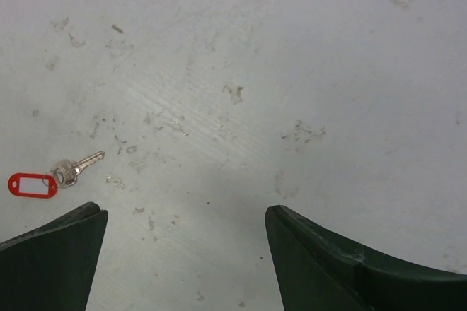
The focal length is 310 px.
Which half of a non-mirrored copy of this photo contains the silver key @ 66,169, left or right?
left
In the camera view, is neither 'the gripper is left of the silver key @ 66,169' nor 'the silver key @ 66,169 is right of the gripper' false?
no
